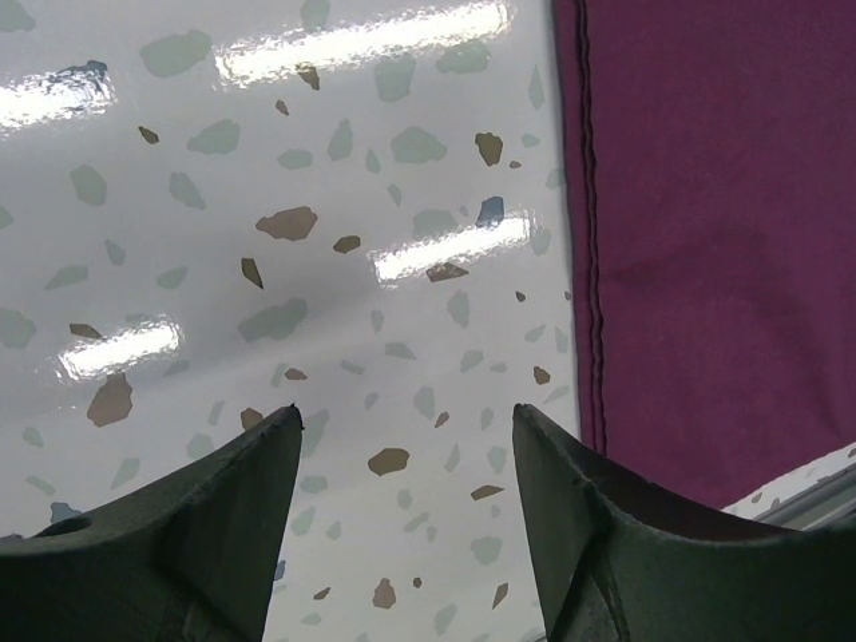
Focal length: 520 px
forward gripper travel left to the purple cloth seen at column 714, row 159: 135 mm
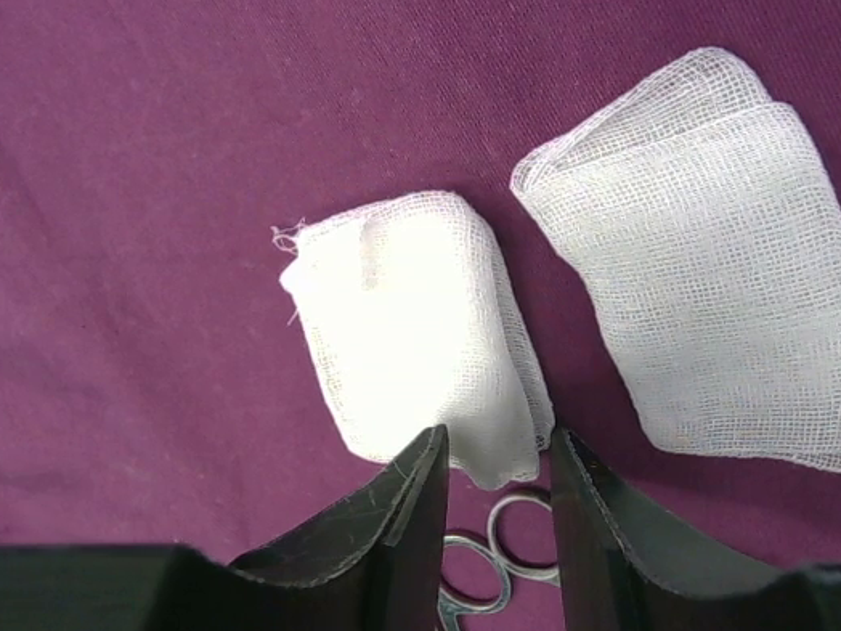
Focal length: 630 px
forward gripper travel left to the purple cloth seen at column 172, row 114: 56 mm
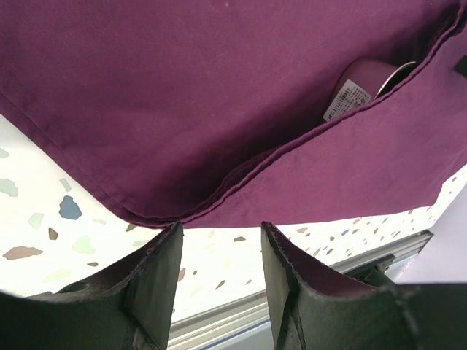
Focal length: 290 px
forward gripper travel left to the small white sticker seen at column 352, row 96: 127 mm
